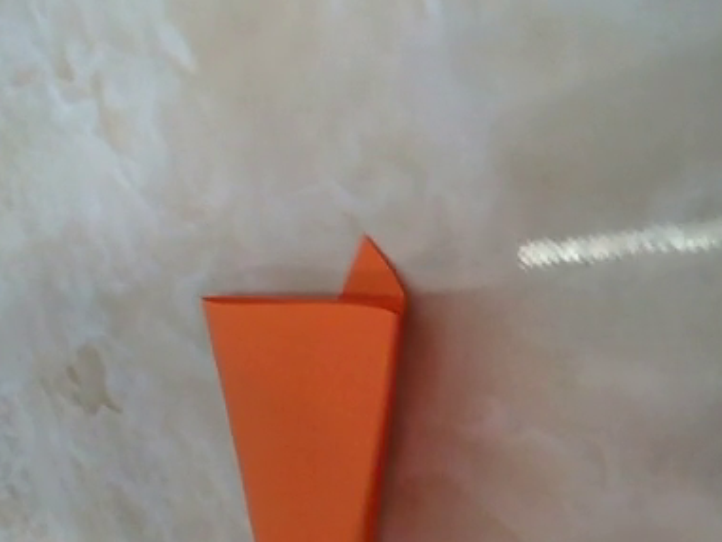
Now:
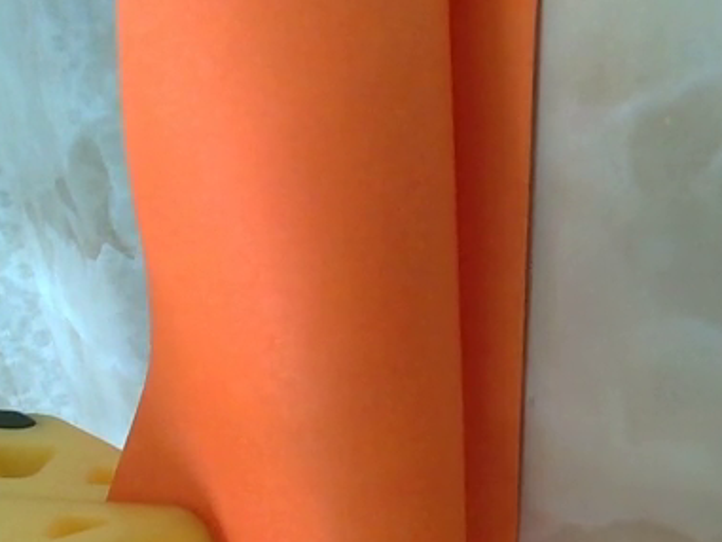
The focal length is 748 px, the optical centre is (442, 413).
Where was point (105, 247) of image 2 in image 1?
[101, 407]
